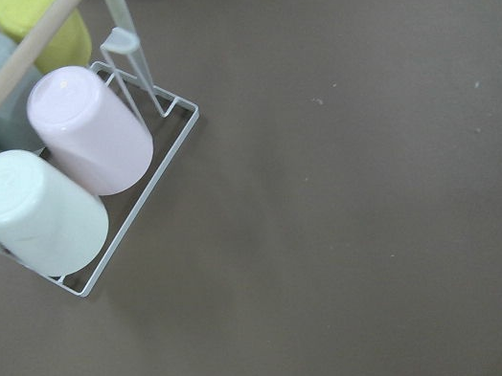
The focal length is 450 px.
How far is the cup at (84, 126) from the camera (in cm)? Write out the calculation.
Real size ~ 10.1 cm
Opposite edges: (43, 77), (133, 184)
Apparent size = sqrt((133 - 43)**2 + (184 - 77)**2) = 140 px
Distance from the camera = focal length * real size / apparent size = 450 * 10.1 / 140 = 32.5 cm
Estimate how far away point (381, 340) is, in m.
0.394
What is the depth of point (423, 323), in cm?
39.5
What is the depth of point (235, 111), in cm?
47.1
